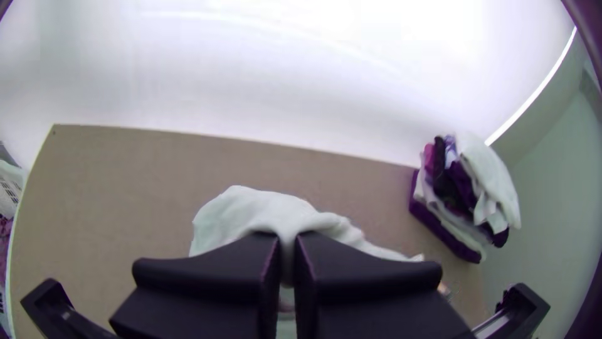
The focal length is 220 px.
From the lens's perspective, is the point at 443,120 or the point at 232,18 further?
the point at 443,120

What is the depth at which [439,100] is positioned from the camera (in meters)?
0.46

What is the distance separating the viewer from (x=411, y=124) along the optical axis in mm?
526

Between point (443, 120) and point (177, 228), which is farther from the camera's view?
point (443, 120)

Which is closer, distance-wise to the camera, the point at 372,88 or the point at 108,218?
the point at 108,218

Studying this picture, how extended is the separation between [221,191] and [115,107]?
0.32 meters

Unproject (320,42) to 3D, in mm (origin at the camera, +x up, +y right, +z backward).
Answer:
(229, 61, -325)

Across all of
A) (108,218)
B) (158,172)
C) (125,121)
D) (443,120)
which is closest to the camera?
(108,218)

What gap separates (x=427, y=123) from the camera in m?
0.53

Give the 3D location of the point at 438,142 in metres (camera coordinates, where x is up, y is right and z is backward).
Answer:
(0.077, 0.381, -0.441)

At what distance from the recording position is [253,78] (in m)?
0.37

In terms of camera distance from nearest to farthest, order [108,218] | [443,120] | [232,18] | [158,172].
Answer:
[108,218]
[232,18]
[158,172]
[443,120]

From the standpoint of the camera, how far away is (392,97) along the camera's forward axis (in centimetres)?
44.5

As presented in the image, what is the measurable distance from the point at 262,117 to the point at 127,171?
29.1 centimetres

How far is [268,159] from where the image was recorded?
39.9 centimetres

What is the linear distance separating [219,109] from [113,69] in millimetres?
247

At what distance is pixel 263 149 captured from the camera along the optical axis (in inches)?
16.08

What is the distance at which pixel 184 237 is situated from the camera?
0.27 m

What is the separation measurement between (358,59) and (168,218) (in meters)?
0.43

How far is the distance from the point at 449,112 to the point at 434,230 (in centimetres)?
35.9

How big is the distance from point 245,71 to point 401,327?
40.3 centimetres

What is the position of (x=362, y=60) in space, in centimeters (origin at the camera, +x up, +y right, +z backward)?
(22.1, 15.0, -36.3)

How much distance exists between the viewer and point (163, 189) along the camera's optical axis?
29.9cm
